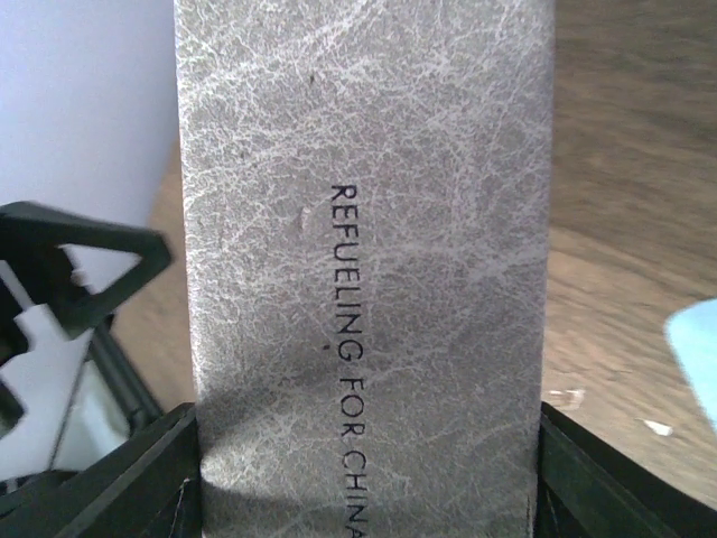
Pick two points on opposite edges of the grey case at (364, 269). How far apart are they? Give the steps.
Actual size ≈ 6.3 cm
Edges: (188, 269), (546, 269)
Size in pixels = 546 - 188 = 358 px
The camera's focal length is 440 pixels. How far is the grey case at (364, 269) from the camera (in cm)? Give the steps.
Depth = focal length · actual size / size in pixels = 440 · 6.3 / 358 = 7.7 cm
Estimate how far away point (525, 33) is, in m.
0.071
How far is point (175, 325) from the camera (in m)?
0.476
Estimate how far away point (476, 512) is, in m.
0.080
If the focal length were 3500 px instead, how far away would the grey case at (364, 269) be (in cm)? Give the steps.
Depth = focal length · actual size / size in pixels = 3500 · 6.3 / 358 = 61.6 cm
